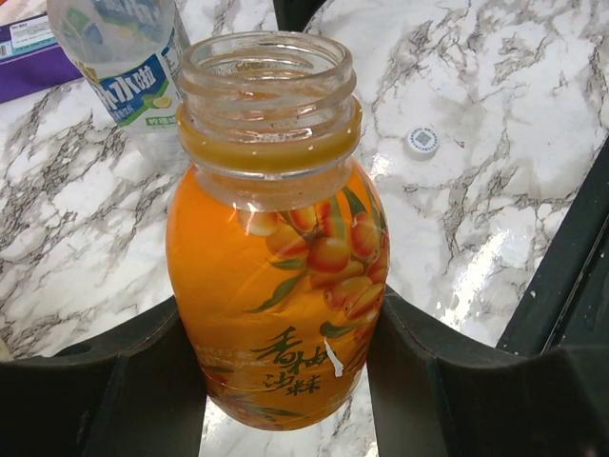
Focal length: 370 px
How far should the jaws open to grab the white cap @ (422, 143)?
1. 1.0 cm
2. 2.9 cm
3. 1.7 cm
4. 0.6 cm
2. 2.9 cm
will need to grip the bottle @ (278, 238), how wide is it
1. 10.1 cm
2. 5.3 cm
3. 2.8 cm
2. 5.3 cm
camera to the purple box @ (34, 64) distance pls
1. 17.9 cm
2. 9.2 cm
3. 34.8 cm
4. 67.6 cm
3. 34.8 cm
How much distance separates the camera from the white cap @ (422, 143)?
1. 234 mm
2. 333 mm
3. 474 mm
2. 333 mm
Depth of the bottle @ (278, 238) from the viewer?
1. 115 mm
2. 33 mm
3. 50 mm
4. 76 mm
4. 76 mm
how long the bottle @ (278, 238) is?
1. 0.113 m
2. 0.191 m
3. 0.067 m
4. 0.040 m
1. 0.113 m
